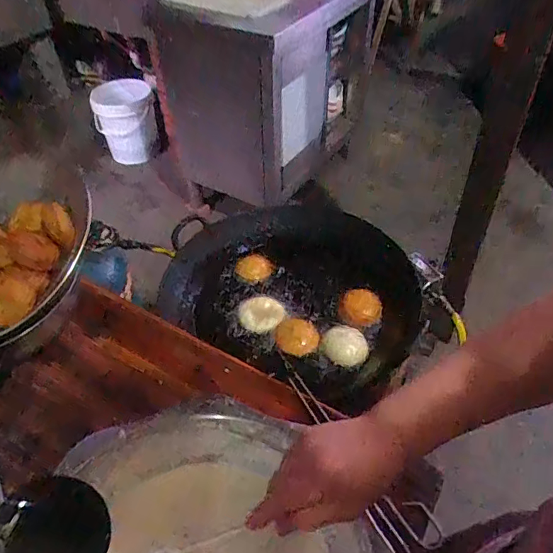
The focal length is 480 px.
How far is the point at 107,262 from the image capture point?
46.32 inches

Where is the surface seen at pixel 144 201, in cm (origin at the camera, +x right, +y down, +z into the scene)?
(-64.5, -36.5, 236.7)

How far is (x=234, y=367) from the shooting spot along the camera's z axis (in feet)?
2.254

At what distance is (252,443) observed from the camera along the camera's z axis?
54.0 cm

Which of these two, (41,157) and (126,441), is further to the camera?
(41,157)

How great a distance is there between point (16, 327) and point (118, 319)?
0.458 feet

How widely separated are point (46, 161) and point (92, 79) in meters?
0.478

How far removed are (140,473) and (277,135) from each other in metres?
1.335

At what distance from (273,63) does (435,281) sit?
32.51 inches

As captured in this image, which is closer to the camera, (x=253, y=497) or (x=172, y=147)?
(x=253, y=497)

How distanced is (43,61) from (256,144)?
1104 mm

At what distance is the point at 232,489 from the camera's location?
0.548m

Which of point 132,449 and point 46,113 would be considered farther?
point 46,113

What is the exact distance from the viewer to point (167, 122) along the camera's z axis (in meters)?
1.991

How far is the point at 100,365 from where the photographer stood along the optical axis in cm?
69.9

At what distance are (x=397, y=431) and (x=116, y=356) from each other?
0.470 meters

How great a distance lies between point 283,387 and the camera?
2.189ft

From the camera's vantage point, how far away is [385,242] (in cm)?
101.1

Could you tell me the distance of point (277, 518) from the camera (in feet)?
1.146

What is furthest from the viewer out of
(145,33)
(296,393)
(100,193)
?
(100,193)

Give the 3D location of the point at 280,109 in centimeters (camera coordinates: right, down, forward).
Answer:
(1.3, -55.1, 159.4)

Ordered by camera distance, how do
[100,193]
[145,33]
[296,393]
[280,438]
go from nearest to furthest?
1. [280,438]
2. [296,393]
3. [145,33]
4. [100,193]

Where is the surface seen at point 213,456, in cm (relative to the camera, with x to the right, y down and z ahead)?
(-7.2, 20.5, 55.1)
